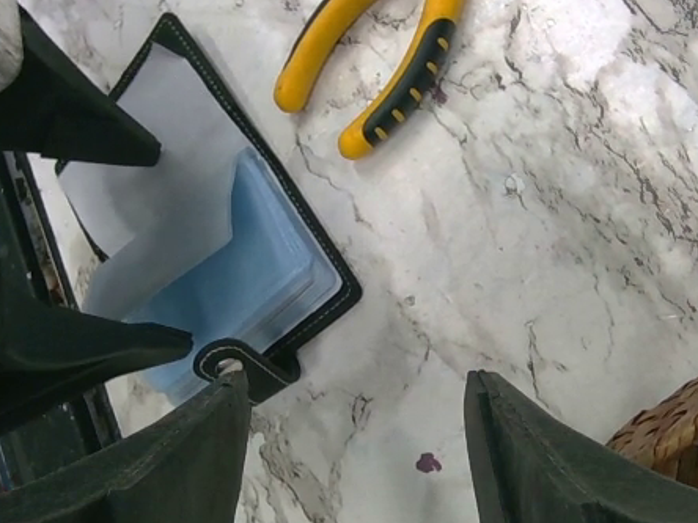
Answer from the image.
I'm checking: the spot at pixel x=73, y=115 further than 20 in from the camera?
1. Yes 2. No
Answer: 2
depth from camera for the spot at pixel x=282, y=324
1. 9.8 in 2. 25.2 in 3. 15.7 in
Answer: 1
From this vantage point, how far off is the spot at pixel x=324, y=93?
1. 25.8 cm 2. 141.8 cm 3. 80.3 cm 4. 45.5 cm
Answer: 1
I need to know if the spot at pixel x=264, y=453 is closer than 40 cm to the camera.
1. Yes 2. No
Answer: 1
